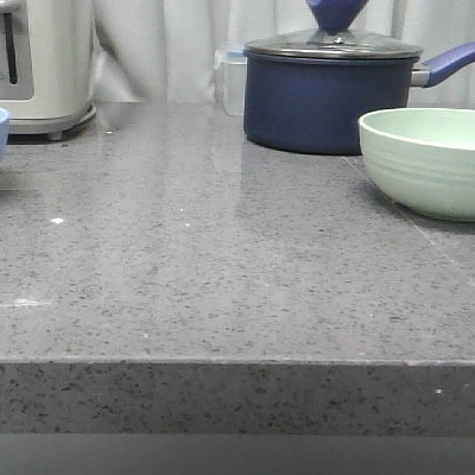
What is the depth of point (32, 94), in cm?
55.9
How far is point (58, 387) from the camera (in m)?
0.248
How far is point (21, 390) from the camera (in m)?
0.249
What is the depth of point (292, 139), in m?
0.546
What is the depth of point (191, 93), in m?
0.823
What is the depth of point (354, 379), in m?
0.247
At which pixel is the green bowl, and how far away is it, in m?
(461, 165), 0.341 m
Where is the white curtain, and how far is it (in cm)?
(153, 40), 83.8 cm
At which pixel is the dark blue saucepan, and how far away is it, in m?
(311, 93), 0.525 m
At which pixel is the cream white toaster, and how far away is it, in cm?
(24, 49), 54.4 cm
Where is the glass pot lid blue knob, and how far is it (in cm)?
(336, 14), 55.3 cm
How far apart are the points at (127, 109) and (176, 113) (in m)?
0.091
